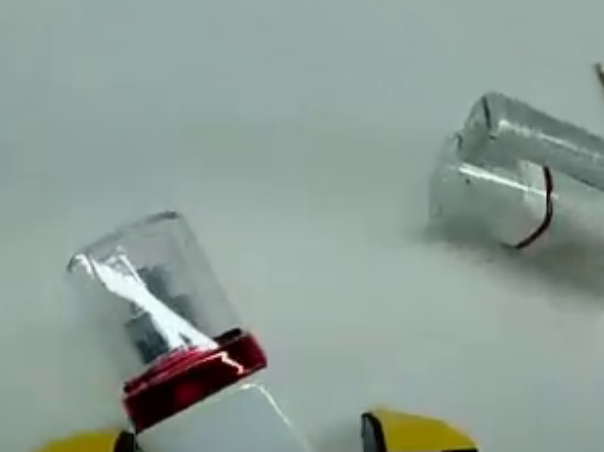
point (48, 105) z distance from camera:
16.7 centimetres
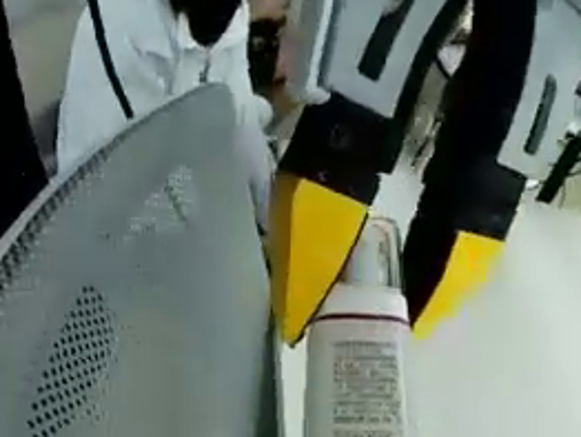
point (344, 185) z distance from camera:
11.9 centimetres
